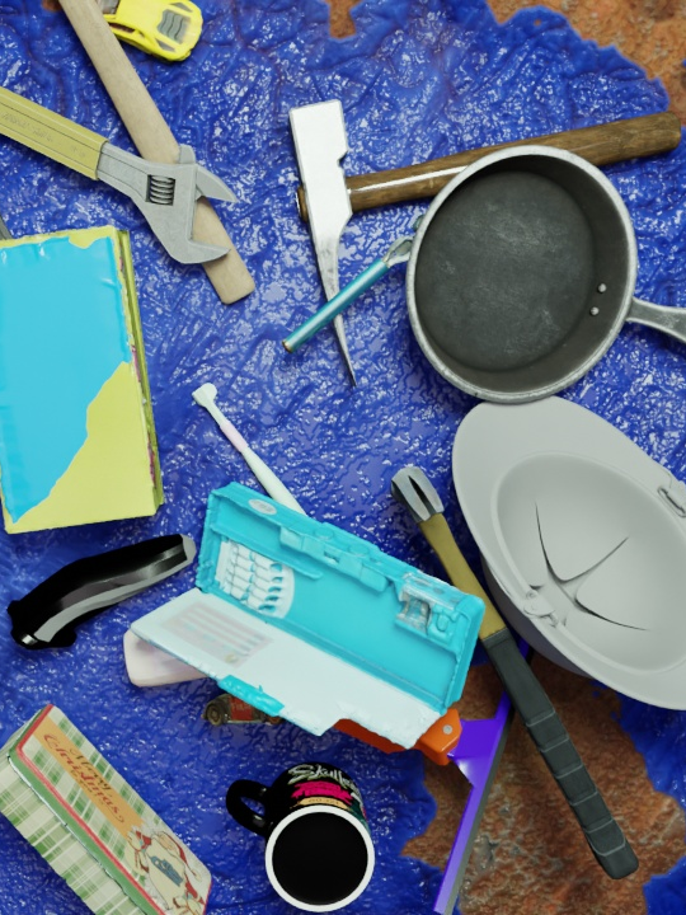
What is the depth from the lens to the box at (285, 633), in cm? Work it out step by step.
Edges: (197, 559), (459, 697)
Real size across the line of sight ≈ 21.2 cm
Size in pixels = √((459 − 197)² + (697 − 559)²) = 296 px
Focal length ≈ 1170 px
Depth = focal length × real size / size in pixels = 1170 × 21.2 / 296 = 83.8 cm
